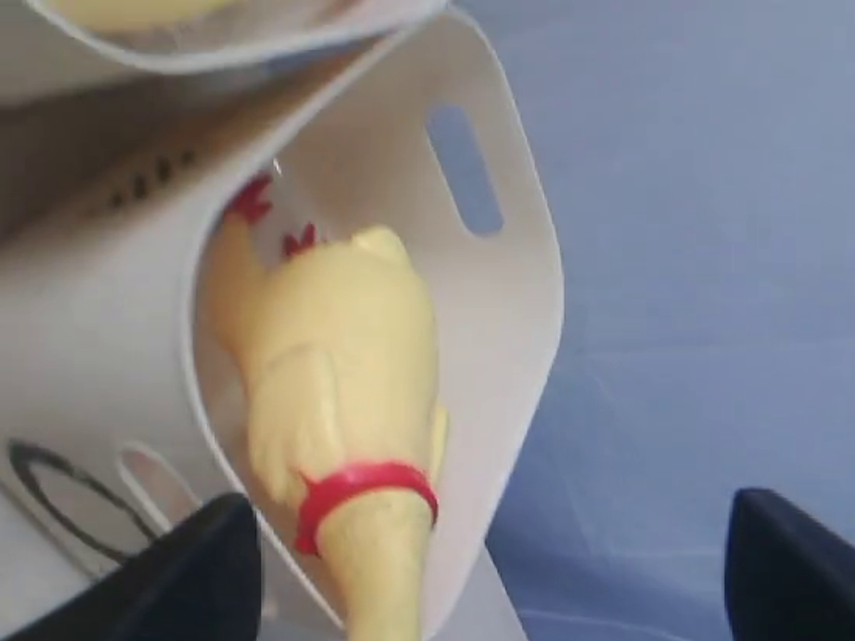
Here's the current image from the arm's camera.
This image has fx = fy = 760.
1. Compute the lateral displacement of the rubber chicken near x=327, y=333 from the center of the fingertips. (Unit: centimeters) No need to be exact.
left 6 centimeters
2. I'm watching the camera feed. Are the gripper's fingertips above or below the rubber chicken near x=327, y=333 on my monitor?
below
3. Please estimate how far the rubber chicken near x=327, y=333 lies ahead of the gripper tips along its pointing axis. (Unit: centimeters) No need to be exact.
15 centimeters
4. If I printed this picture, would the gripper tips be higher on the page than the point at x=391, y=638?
yes
